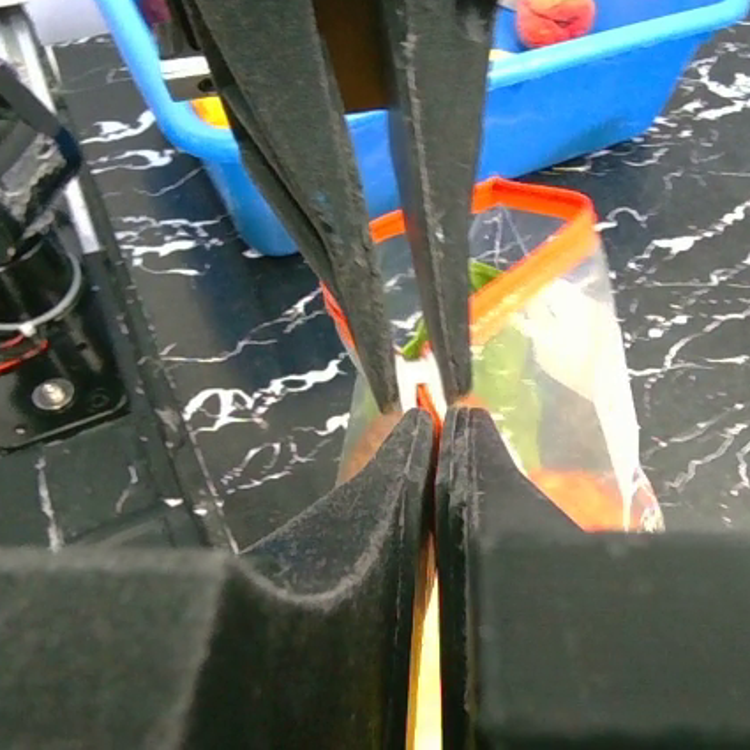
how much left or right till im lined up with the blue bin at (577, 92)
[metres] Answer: 0.076 m to the right.
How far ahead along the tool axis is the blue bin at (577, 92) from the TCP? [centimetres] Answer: 35.1 cm.
